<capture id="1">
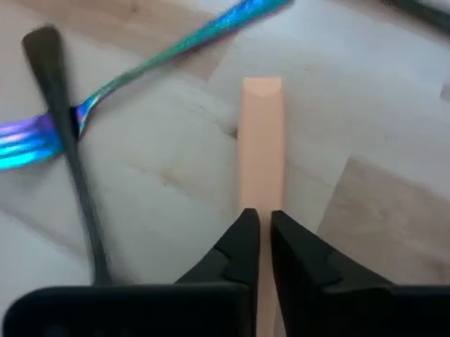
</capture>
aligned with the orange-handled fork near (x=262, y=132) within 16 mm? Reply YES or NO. NO
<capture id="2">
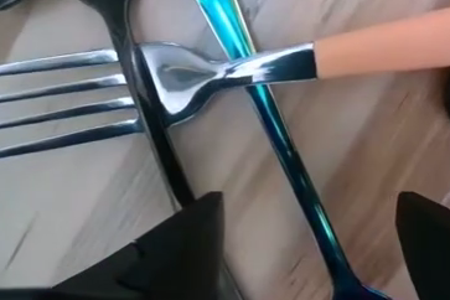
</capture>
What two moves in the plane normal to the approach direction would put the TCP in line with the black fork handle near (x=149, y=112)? 47 mm left; 23 mm up
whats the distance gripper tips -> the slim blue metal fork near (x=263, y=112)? 30 mm
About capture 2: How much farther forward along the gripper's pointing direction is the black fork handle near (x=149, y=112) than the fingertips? 17 mm
